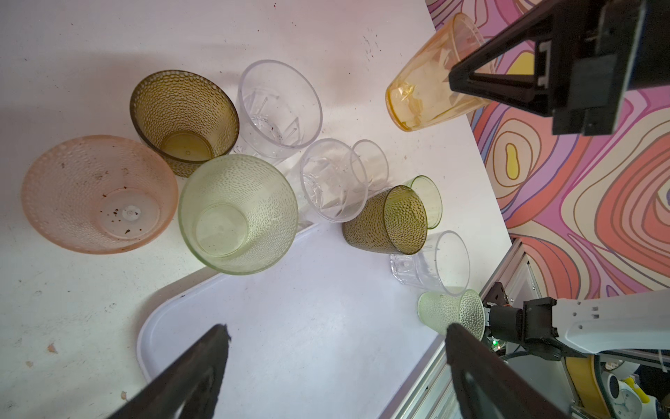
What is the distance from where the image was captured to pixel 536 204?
624 mm

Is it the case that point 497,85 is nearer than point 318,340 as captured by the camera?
Yes

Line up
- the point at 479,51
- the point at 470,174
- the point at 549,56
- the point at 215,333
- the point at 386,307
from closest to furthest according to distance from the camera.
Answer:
the point at 215,333
the point at 549,56
the point at 479,51
the point at 386,307
the point at 470,174

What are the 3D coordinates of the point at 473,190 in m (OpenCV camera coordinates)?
(0.338, -0.036, 0.582)

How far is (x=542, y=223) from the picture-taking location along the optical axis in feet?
2.06

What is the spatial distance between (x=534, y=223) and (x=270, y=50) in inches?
29.56

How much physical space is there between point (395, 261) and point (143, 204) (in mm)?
328

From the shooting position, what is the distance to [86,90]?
8.39 inches

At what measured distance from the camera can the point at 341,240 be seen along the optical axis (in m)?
0.34

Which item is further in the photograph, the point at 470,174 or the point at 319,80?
the point at 470,174

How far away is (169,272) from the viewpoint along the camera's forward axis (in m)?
0.22

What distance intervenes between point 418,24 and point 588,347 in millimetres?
674

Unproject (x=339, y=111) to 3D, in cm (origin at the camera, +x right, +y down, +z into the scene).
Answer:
(0.4, -14.2, 38.1)

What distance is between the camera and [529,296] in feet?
2.11

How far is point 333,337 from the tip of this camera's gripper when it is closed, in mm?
236

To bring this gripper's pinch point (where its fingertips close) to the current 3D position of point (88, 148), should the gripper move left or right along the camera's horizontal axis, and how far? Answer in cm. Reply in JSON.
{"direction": "left", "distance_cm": 16.3}

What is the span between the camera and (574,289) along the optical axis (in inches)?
24.34

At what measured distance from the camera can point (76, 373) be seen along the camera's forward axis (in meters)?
0.18

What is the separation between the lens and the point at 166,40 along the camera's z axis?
0.26 metres

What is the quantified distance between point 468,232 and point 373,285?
0.31 m

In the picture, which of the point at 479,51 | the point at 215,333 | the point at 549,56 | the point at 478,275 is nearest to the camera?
the point at 215,333

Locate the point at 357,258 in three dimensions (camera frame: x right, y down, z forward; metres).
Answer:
(0.031, 0.073, 0.347)

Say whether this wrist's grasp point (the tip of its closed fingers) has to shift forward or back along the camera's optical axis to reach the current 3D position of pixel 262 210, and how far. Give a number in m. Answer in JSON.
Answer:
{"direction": "forward", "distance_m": 0.130}

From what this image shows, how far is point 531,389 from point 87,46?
0.37 metres

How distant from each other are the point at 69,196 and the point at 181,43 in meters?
0.19

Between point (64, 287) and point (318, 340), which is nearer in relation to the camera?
point (64, 287)

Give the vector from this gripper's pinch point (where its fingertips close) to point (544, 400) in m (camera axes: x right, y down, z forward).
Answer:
(0.053, -0.005, -0.035)
